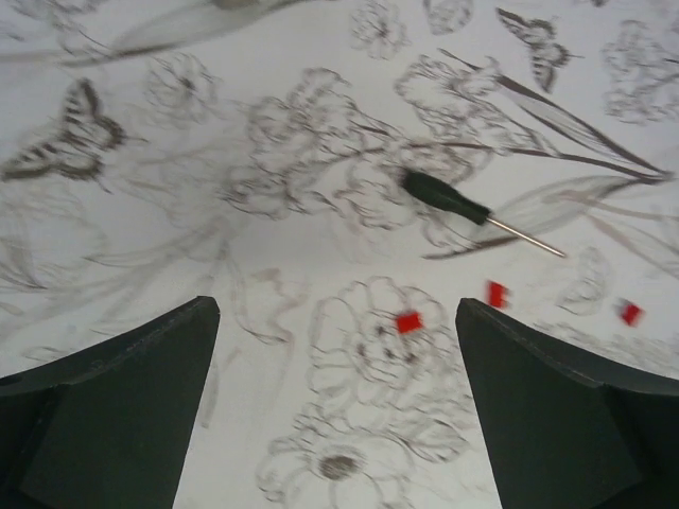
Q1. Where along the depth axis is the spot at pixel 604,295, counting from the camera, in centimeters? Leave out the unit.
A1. 34.1

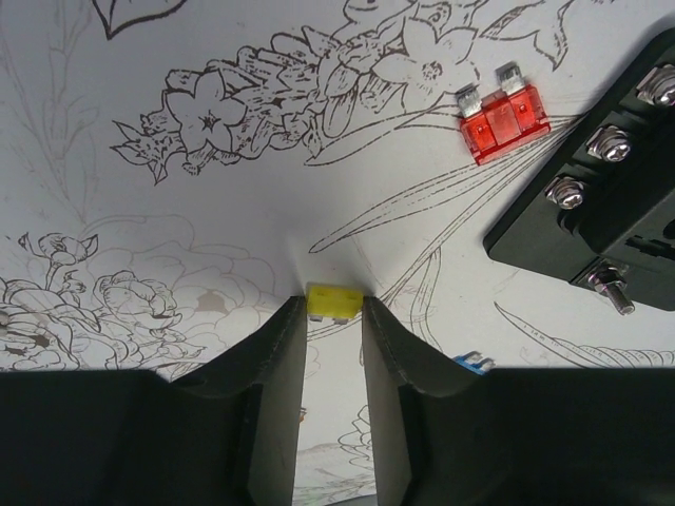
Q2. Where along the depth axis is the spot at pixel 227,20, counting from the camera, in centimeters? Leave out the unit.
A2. 8.6

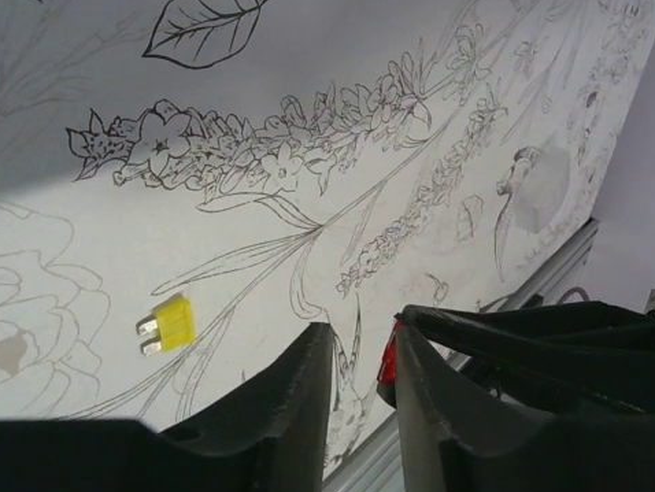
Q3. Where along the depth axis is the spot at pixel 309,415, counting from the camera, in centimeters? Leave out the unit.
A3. 9.6

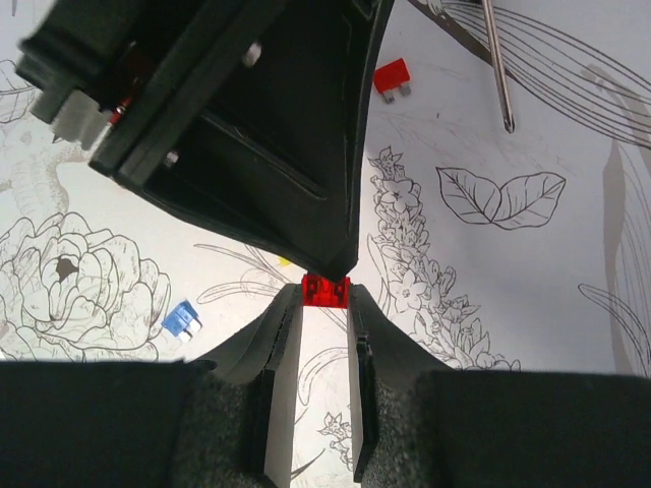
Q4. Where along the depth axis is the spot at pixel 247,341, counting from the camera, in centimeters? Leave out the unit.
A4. 9.0

